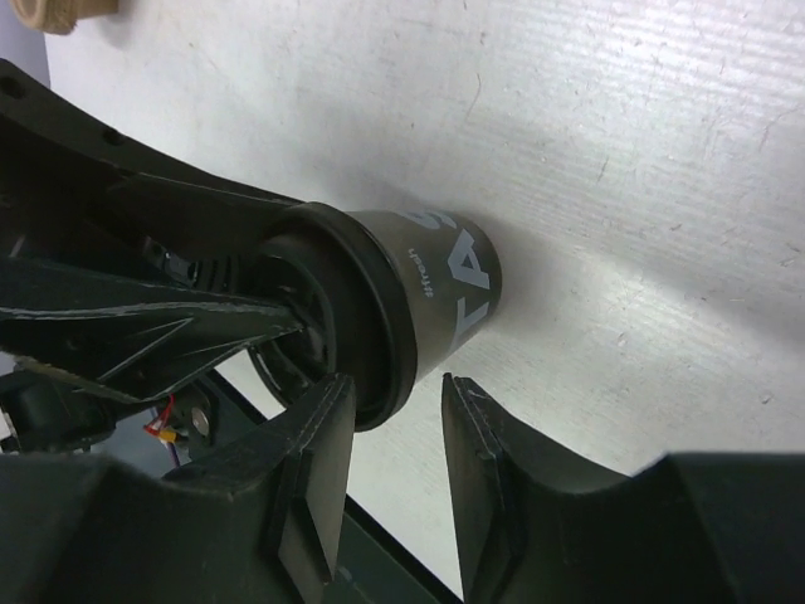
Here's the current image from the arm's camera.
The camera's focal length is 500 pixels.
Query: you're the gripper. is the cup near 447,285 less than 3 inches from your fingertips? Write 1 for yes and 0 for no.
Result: 1
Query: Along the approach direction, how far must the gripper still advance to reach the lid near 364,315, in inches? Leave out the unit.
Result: 0.7
